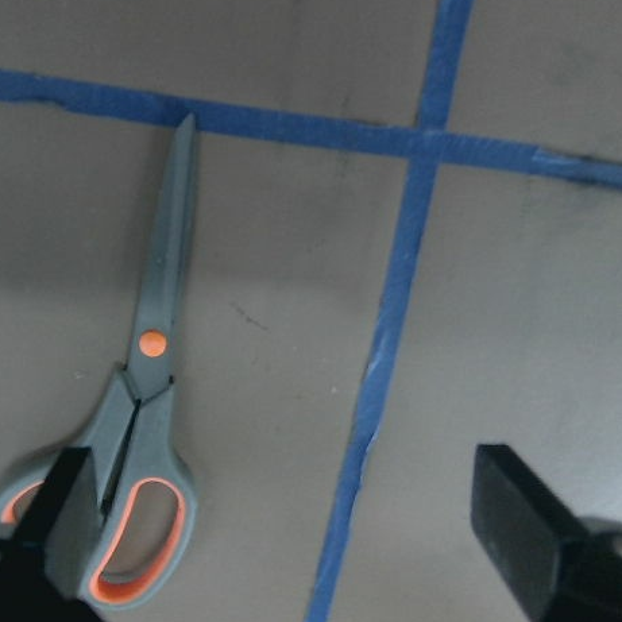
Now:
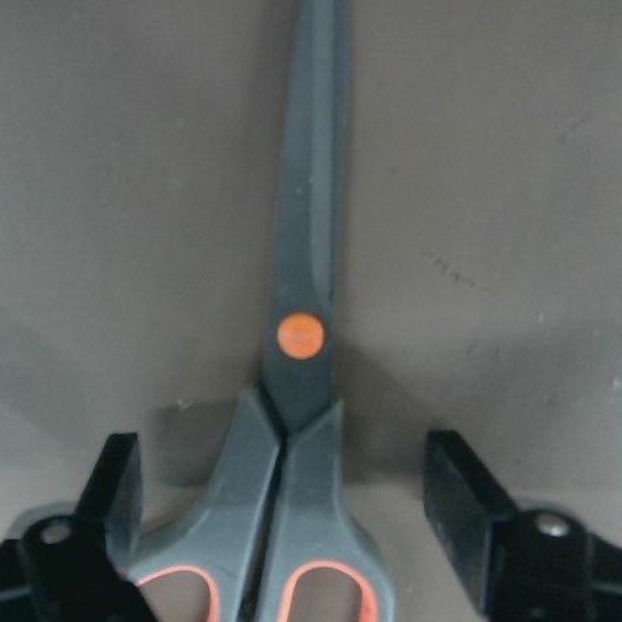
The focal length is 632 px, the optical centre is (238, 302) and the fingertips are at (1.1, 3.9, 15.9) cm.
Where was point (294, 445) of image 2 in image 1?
[143, 408]
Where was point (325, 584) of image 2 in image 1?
[156, 492]
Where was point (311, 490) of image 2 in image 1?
[150, 435]
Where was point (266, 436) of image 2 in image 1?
[126, 401]
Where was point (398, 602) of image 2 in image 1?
[200, 507]
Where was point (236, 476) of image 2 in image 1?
[106, 423]
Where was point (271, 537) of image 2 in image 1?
[125, 461]
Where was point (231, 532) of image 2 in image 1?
[100, 456]
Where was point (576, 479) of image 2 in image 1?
[310, 443]
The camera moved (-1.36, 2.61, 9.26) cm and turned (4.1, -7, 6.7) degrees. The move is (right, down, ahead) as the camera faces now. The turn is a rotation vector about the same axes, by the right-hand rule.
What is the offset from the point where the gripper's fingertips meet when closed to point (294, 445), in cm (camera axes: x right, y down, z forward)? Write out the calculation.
In image 1: (143, 408)
Lens distortion: small
Without the rotation = (143, 408) rotated by (-4.1, 7, -6.7) degrees = (236, 460)
Disparity in x = 236 − 294 = -58 px
Pixels from centre = 236 − 238 = -2 px
Depth = (focal length × move right − pixels from centre × move ahead) ÷ disparity = (632 × (-1.36) − (-2) × 9.26) ÷ (-58) = (-859.52 − (-18.52)) ÷ (-58) = -841 ÷ (-58) = 14.5 cm
Right of the camera = (x − centre x) × depth ÷ focal length = (294 − 238) × 14.5 ÷ 632 = 1.3 cm
Down from the camera = (y − centre y) × depth ÷ focal length = (445 − 302) × 14.5 ÷ 632 = 3.3 cm
Offset = (right, down, depth) − fingertips = (1.3, 3.3, 14.5) − (1.1, 3.9, 15.9) = (0.2, -0.6, -1.4) cm
Would the fingertips close on that exact spot? yes
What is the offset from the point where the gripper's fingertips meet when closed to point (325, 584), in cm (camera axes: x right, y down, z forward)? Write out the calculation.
In image 1: (156, 492)
Lens distortion: small
Without the rotation = (156, 492) rotated by (-4.1, 7, -6.7) degrees = (258, 545)
Disparity in x = 258 − 325 = -67 px
Pixels from centre = 258 − 238 = 20 px
Depth = (focal length × move right − pixels from centre × move ahead) ÷ disparity = (632 × (-1.36) − 20 × 9.26) ÷ (-67) = (-859.52 − 185.2) ÷ (-67) = -1044.72 ÷ (-67) = 15.6 cm
Right of the camera = (x − centre x) × depth ÷ focal length = (325 − 238) × 15.6 ÷ 632 = 2.1 cm
Down from the camera = (y − centre y) × depth ÷ focal length = (584 − 302) × 15.6 ÷ 632 = 7.0 cm
Offset = (right, down, depth) − fingertips = (2.1, 7.0, 15.6) − (1.1, 3.9, 15.9) = (1.0, 3.1, -0.3) cm
Would the fingertips close on that exact spot? no
